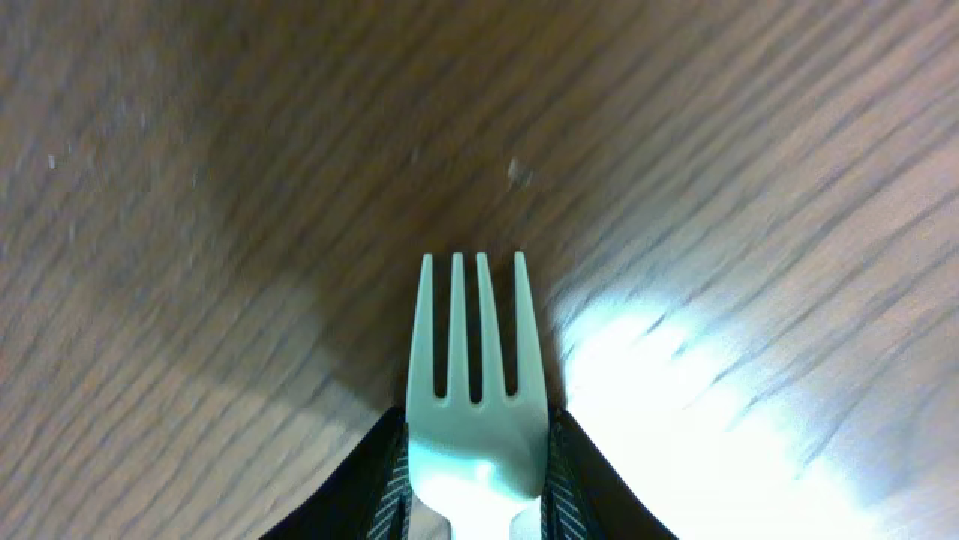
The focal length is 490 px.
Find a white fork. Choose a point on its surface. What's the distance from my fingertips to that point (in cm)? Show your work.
Where the fingertips would meet: pixel (474, 446), depth: about 9.5 cm
White fork: pixel (477, 441), depth: about 8.5 cm
Ahead = object depth - fingertip depth = 8.5 - 9.5 = -1.0 cm
Right of the fingertips: about 0.1 cm
Down from the fingertips: about -0.4 cm
Total distance = sqrt(ahead^2 + right^2 + down^2) = sqrt((-1.0)^2 + 0.1^2 + (-0.4)^2) = 1.1 cm
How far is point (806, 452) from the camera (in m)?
0.095
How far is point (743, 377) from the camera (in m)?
0.089
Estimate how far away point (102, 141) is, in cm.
7.6
